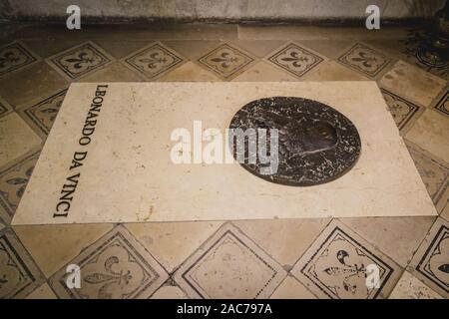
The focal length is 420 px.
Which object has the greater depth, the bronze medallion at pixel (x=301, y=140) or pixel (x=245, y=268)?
The bronze medallion at pixel (x=301, y=140).

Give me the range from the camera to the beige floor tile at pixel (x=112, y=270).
Approx. 1.67 m.

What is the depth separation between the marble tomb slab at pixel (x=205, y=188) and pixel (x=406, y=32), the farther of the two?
Approx. 0.91 m.

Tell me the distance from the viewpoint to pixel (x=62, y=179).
Approx. 1.92 m.

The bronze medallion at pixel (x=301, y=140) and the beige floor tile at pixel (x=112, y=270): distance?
Approx. 1.06 m.

